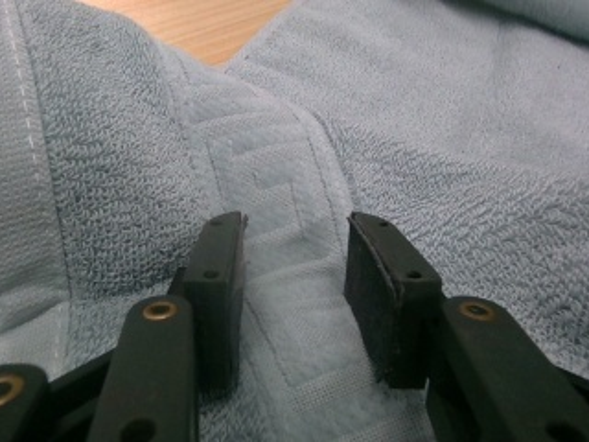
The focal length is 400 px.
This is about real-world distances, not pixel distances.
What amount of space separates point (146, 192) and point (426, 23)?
7.64 inches

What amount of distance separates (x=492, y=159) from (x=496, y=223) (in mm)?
40

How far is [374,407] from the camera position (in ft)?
0.289

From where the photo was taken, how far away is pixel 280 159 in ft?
0.426

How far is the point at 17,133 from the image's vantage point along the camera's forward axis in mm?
91

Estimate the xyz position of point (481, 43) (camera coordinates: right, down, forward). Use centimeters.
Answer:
(10.0, -9.6, 22.4)

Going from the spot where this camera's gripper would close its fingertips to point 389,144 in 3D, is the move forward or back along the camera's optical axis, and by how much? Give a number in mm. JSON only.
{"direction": "forward", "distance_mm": 50}

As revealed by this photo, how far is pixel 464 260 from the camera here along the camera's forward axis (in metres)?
0.130

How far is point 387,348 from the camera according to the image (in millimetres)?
79

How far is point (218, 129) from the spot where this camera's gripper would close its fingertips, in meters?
0.046

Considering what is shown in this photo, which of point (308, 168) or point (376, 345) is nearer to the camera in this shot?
point (376, 345)

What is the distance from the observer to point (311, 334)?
3.72 inches

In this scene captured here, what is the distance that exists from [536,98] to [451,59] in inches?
1.75

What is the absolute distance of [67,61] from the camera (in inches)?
4.09

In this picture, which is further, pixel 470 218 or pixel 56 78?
pixel 470 218

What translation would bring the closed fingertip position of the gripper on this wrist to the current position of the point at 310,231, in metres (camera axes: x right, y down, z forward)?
(0.005, -0.005, 0.005)

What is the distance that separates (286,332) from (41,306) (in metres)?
0.058

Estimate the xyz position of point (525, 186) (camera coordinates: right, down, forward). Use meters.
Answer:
(0.084, -0.013, 0.155)

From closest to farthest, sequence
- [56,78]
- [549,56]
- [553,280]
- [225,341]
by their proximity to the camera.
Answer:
[225,341], [56,78], [553,280], [549,56]

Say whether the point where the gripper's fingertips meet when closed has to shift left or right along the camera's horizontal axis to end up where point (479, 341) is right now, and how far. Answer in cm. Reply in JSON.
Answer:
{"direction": "right", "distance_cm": 3.0}

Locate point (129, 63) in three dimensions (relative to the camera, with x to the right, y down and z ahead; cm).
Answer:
(-5.2, -4.9, 12.0)

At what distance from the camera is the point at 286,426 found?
0.083m

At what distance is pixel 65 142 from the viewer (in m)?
0.094

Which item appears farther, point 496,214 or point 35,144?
point 496,214

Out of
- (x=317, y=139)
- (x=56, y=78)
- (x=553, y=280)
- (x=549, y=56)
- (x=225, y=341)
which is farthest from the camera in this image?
(x=549, y=56)

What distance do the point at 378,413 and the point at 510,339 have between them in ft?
0.117

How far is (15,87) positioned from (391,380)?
0.110 metres
